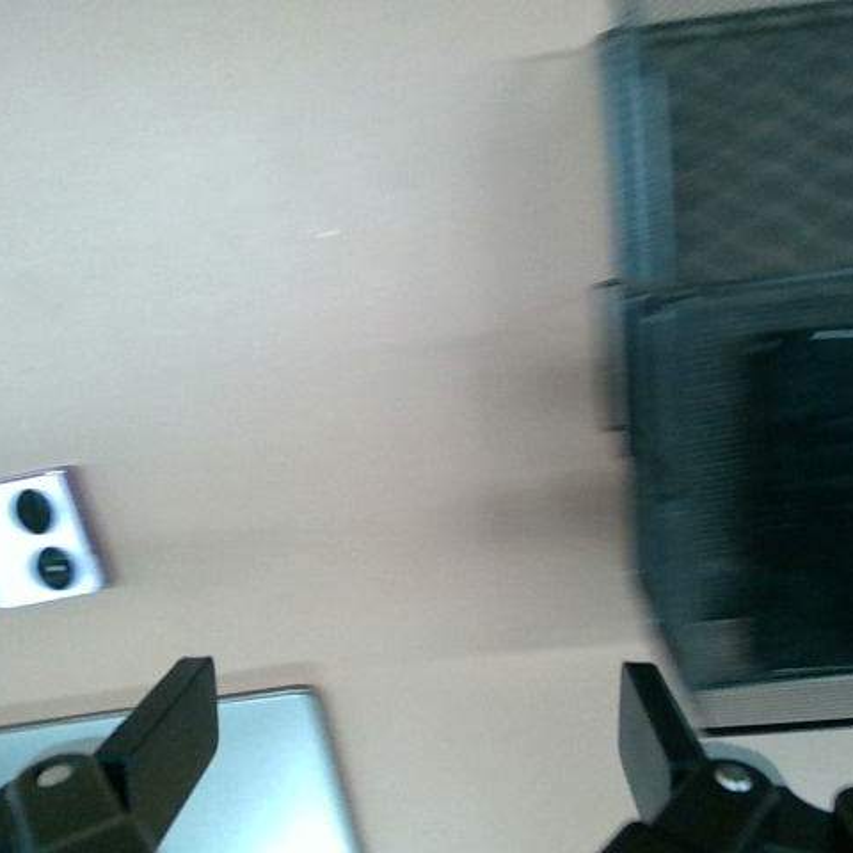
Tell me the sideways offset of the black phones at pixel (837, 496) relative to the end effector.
I need to move sideways to line up with the black phones at pixel (837, 496), and the move is 0.174m to the right.
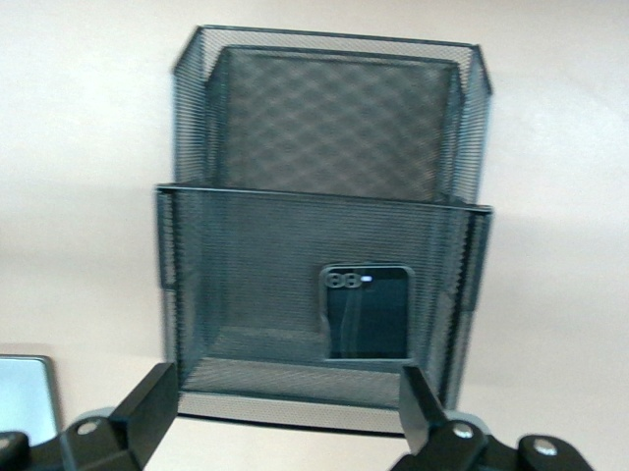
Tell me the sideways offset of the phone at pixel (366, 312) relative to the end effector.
I need to move sideways to line up with the phone at pixel (366, 312), and the move is 0.052m to the right.
